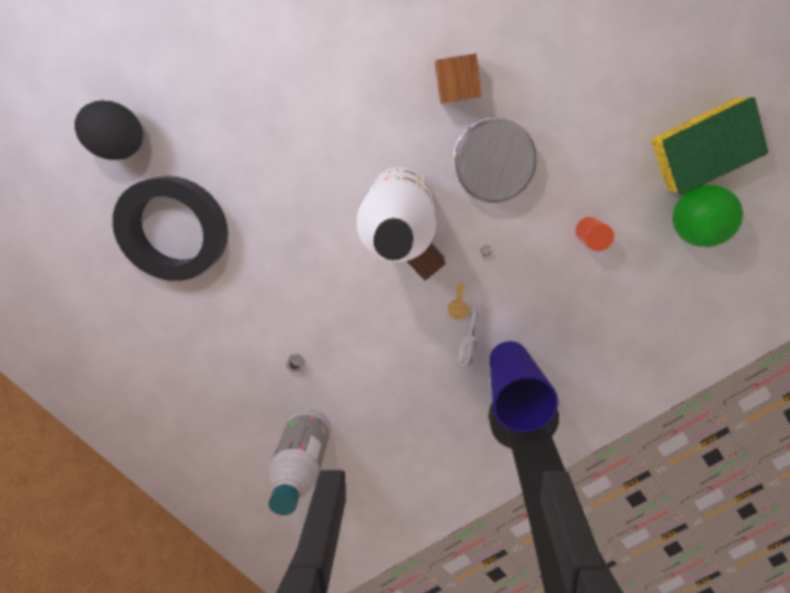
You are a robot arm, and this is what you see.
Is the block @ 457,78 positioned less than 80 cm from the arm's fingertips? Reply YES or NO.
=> YES
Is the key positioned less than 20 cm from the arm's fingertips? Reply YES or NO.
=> NO
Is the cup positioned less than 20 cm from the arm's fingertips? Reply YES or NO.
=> NO
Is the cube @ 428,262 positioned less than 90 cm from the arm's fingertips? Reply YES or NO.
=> YES
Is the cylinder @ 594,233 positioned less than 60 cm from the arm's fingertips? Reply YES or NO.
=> YES
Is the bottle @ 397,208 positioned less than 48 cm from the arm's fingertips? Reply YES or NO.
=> YES
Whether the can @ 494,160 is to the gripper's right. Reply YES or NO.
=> YES
